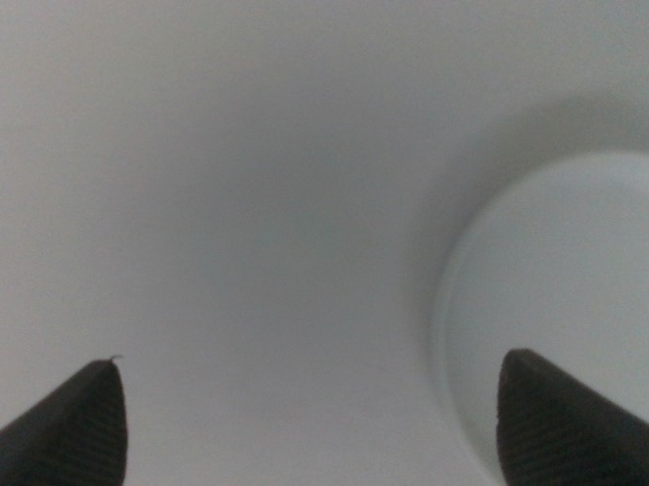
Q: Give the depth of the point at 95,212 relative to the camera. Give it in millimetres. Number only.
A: 282
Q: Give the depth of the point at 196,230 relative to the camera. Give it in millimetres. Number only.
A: 290
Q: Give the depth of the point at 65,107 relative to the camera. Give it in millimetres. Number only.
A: 280
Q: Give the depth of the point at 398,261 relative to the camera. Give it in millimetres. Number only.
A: 307
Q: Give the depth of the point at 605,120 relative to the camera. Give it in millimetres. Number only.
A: 327
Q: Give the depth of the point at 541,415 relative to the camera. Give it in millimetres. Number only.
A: 102
